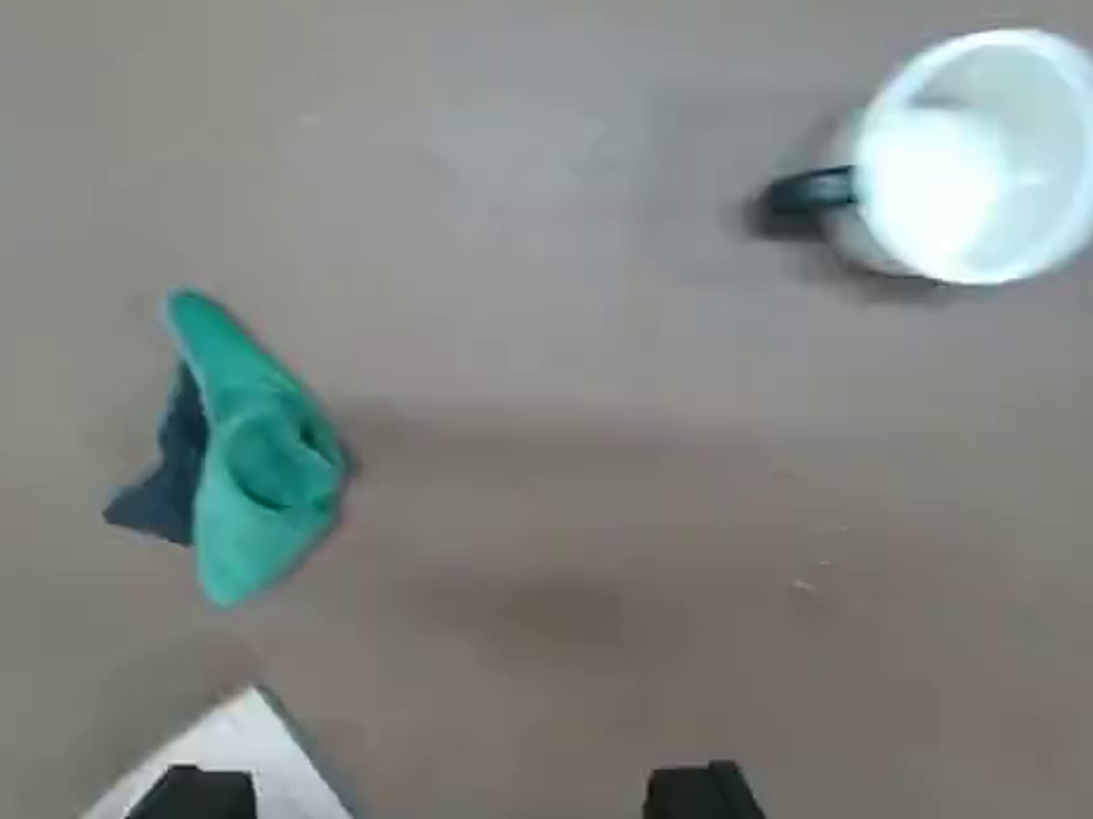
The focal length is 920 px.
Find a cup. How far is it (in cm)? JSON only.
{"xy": [976, 173], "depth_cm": 41.5}
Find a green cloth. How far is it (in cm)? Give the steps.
Location: (275, 461)
Edges: (208, 448), (336, 433)
Size in pixels = sqrt((336 - 208)**2 + (448 - 433)**2) = 129 px
Real size ~ 6.4 cm
Distance from the camera = focal length * real size / size in pixels = 920 * 6.4 / 129 = 45.6 cm
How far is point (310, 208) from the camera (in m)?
0.449
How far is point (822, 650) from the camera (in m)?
0.489
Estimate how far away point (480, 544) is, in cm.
48.4
